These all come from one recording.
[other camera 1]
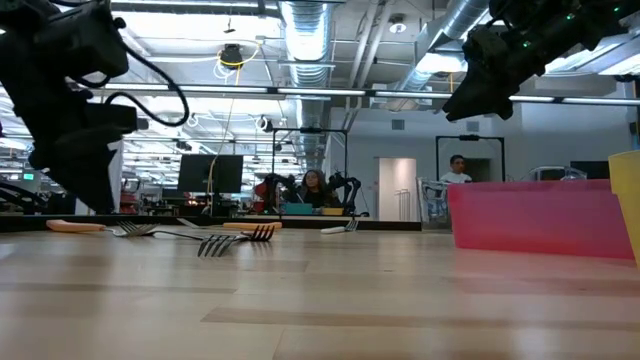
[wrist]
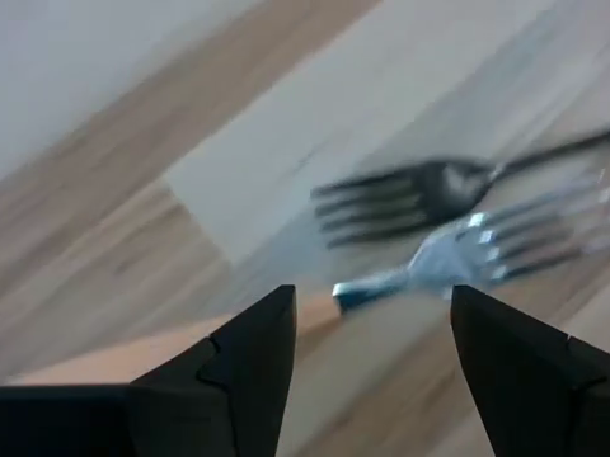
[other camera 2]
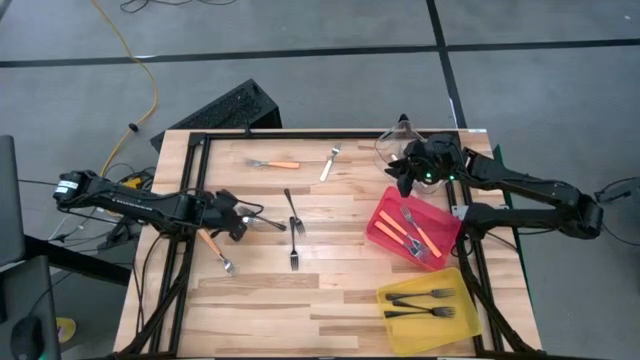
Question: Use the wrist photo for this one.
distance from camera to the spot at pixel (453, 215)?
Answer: About 138 mm.

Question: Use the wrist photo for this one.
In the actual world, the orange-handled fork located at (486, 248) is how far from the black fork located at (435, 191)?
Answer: About 26 mm.

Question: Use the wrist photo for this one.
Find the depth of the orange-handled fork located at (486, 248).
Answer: About 135 mm.

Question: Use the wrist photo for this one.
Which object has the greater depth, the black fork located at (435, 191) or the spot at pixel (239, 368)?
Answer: The black fork located at (435, 191).

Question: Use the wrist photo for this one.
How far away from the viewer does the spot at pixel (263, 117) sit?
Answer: About 150 mm.

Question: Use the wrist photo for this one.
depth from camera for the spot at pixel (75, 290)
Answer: About 146 mm.

